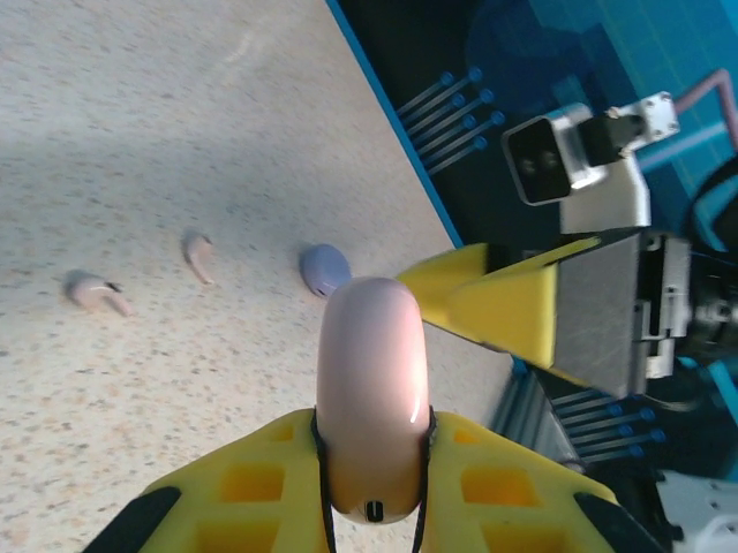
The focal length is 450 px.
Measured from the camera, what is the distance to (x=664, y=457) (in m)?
0.673

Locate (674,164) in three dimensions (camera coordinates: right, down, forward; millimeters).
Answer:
(399, -146, 581)

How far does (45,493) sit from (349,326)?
0.616 ft

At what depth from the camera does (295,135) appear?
1.478ft

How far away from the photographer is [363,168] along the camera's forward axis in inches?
21.37

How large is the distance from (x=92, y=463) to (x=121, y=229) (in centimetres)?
12.8

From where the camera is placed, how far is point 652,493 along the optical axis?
381 millimetres

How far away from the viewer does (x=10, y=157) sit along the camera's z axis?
0.229 meters

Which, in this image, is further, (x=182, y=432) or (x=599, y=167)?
(x=182, y=432)

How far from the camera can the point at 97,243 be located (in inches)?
9.70

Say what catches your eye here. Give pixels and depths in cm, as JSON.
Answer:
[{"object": "round pale pink charging case", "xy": [371, 380], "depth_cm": 7.5}]

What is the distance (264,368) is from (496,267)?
0.165 m

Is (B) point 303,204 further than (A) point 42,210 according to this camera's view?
Yes

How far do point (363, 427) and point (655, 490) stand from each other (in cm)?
42.8

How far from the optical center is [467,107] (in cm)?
68.1

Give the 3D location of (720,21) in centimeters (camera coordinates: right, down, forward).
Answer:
(41.6, -30.1, 52.8)

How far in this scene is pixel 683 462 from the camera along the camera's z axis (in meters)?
0.663

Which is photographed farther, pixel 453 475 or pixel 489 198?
pixel 489 198
